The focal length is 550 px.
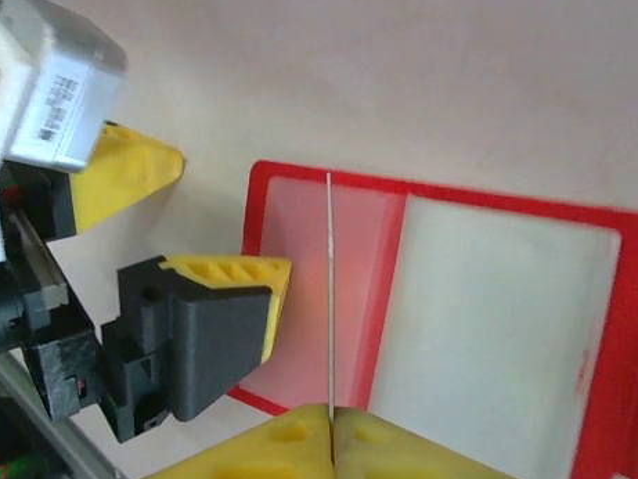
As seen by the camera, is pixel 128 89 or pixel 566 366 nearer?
pixel 566 366

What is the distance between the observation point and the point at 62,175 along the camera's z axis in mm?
246

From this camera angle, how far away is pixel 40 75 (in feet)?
0.47

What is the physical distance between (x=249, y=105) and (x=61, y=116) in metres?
0.12

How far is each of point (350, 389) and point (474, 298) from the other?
64 millimetres

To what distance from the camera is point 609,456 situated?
0.539ft

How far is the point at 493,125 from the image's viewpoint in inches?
7.43

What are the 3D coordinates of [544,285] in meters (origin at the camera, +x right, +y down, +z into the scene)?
(0.074, 0.015, 0.177)

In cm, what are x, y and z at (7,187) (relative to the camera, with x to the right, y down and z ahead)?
(-10.9, -1.8, 19.1)

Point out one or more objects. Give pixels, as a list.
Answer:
- credit cards (330, 296)

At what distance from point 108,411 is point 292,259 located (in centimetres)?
9.4

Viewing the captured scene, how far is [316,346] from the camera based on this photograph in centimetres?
22.9

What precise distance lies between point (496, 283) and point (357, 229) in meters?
0.06

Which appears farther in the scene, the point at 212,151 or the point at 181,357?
the point at 212,151

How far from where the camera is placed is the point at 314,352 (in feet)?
0.75

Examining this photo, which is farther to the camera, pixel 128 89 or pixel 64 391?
pixel 128 89

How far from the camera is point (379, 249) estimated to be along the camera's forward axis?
0.21 m

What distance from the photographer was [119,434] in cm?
18.5
